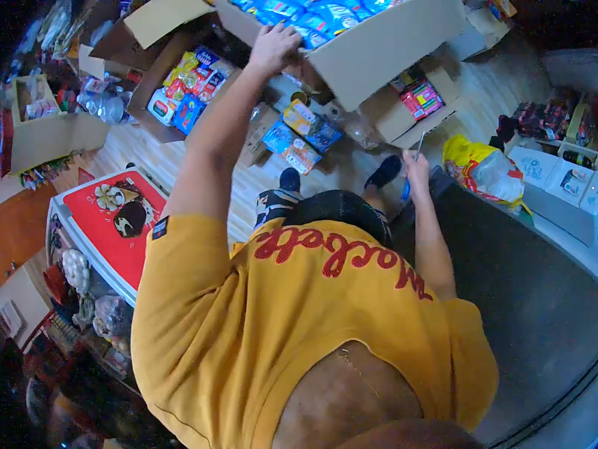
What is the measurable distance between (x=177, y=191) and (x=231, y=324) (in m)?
0.153

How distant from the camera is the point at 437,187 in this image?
0.974 m

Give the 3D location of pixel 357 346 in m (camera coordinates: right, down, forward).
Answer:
(0.047, 0.104, 0.170)

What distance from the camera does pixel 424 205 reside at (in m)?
0.409

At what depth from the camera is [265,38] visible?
311 millimetres

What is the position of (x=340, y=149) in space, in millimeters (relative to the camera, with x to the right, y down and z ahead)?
(218, -402, 1164)

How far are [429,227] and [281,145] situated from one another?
2.098 feet

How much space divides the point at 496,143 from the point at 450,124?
41.1cm

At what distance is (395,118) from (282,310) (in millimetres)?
675

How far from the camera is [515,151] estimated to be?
34.32 inches

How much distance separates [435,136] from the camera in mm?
1039

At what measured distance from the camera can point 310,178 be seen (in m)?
1.228

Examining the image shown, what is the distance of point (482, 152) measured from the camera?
0.773 metres

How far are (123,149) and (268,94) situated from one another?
114.2 centimetres

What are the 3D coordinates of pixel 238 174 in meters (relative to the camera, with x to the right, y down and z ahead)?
(-0.345, -0.281, 1.254)

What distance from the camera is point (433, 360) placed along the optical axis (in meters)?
0.154

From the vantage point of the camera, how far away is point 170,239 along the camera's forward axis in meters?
0.178
